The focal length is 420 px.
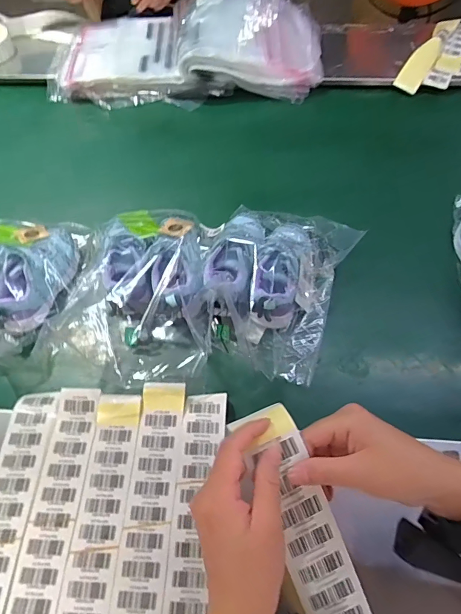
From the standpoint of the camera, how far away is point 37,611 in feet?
1.333

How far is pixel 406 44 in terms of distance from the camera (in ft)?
2.987

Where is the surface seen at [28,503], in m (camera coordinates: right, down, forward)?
(-0.221, 0.214, 0.458)

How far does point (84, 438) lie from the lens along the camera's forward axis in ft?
1.629

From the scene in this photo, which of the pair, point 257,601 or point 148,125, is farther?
point 148,125

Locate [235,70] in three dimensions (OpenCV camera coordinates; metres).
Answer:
(0.010, -0.476, 0.847)

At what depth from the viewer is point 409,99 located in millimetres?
800

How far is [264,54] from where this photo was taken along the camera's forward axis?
2.816ft

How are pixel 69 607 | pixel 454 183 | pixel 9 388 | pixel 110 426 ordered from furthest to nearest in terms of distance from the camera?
pixel 454 183 → pixel 9 388 → pixel 110 426 → pixel 69 607

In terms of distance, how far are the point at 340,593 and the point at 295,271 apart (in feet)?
1.208

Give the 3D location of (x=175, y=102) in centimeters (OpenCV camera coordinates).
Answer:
(-11.6, -43.1, 88.5)

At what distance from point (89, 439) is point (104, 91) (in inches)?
29.22

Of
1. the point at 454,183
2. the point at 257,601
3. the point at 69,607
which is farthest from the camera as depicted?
the point at 454,183

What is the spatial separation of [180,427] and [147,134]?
2.221ft

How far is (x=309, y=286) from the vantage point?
60.3 cm

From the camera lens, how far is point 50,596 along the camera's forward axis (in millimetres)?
412

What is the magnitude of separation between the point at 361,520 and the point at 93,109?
89.4 cm

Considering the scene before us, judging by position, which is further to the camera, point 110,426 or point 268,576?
point 110,426

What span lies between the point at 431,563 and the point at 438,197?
55.2 cm

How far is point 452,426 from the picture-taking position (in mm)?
534

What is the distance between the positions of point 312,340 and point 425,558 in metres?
0.291

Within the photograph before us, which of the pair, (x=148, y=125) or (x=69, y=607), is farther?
(x=148, y=125)

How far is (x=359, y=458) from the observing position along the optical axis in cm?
32.9
